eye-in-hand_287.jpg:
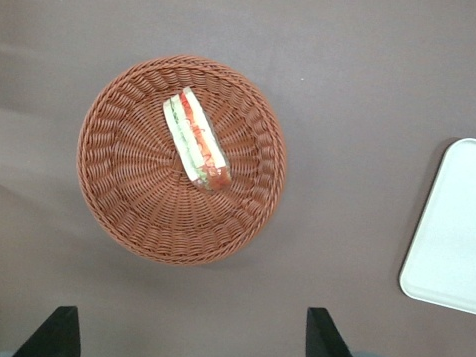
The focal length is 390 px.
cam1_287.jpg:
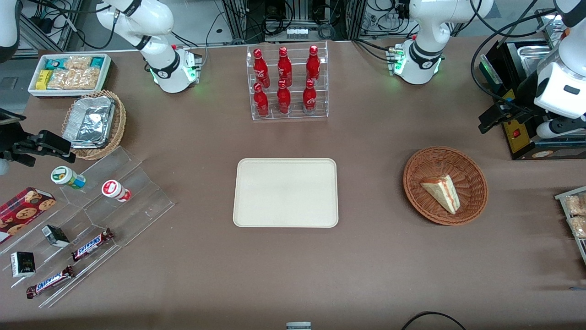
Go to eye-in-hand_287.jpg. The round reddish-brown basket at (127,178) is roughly 29.0 cm across.
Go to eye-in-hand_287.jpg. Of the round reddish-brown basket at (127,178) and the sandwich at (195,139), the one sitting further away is the round reddish-brown basket.
